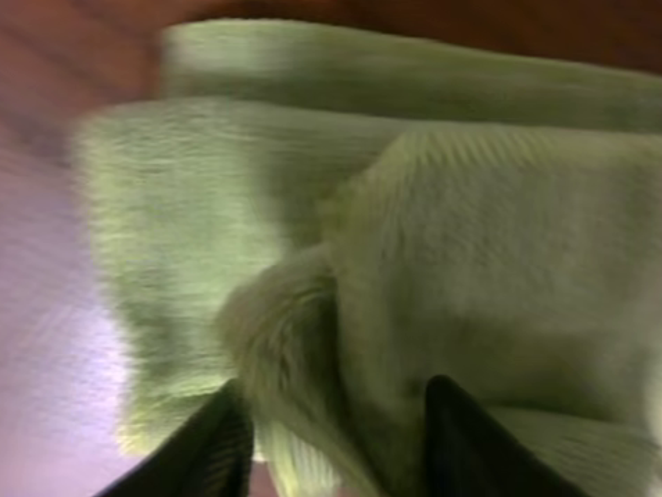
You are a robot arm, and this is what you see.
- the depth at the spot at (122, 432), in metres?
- 0.120 m
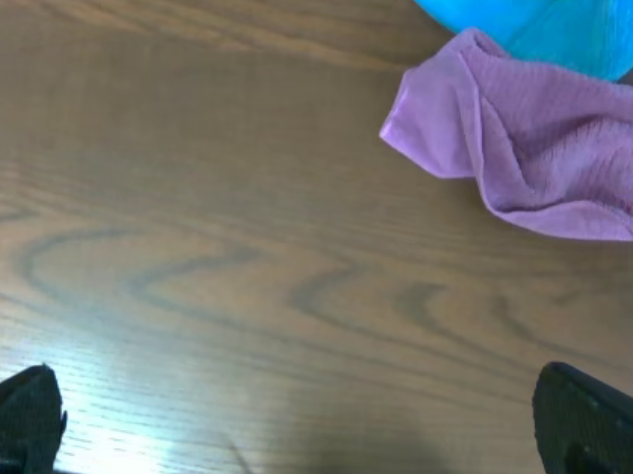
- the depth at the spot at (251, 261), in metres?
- 0.413 m
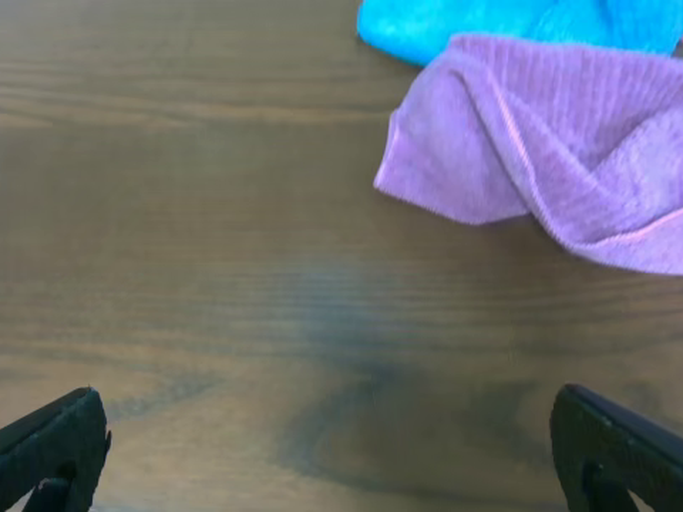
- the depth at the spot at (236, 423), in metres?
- 0.217 m
